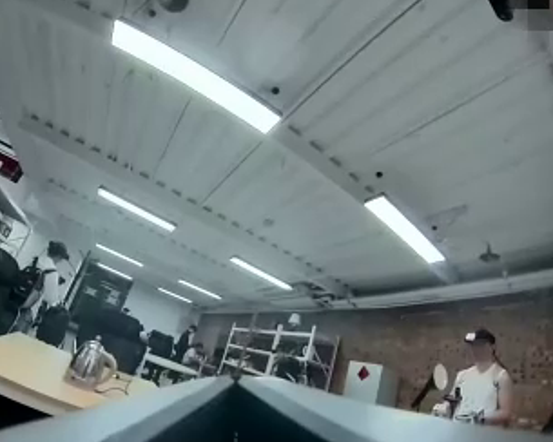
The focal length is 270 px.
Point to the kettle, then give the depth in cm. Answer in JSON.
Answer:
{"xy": [91, 365], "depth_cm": 65.3}

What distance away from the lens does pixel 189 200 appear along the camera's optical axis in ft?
8.625

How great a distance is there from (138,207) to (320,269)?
2163mm

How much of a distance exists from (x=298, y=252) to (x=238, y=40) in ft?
7.389

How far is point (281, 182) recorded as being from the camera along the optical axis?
209.8 cm

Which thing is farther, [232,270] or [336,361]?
[232,270]

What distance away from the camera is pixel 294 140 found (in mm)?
1622

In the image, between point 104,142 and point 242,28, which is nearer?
point 242,28

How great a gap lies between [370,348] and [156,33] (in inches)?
134.62

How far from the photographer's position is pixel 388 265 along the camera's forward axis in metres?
2.769

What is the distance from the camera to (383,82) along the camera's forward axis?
1.262m

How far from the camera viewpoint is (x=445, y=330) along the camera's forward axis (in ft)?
7.937

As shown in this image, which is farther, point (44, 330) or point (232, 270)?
point (232, 270)

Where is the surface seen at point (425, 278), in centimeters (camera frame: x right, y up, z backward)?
(161.5, -58.5, -280.3)

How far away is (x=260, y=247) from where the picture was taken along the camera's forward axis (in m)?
2.968

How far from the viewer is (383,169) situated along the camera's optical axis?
173.4 centimetres

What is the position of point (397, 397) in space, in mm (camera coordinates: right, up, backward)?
(1263, -1716, -2347)

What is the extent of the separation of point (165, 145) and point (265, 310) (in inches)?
114.58
